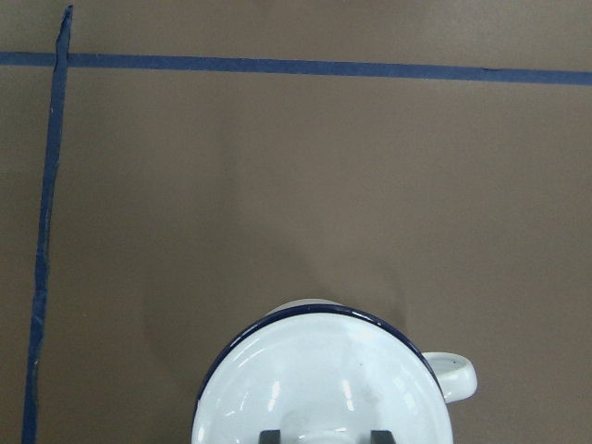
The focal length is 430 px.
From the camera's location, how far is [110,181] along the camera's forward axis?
0.969ft

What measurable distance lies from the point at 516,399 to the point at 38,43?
41.0 centimetres

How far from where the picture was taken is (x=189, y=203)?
294 millimetres

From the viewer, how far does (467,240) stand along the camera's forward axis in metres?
0.292

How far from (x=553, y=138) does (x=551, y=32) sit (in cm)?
7.6

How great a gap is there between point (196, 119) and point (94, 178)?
81mm

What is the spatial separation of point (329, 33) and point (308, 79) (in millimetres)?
36

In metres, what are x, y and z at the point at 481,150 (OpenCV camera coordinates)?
(0.128, -0.051, 0.296)

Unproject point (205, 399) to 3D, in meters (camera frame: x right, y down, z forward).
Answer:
(-0.038, 0.074, 0.180)

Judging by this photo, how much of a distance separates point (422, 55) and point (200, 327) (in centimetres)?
24.3

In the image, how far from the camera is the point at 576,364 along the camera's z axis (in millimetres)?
286

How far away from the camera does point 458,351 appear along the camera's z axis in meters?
0.287

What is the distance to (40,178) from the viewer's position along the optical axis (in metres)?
0.295

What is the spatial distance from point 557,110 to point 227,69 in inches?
9.14

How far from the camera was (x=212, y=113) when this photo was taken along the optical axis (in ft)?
0.979

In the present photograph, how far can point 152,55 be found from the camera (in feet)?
0.987

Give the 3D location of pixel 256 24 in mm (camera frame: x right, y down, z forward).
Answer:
(-28, -141, 303)

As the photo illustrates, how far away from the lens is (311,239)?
0.292 meters
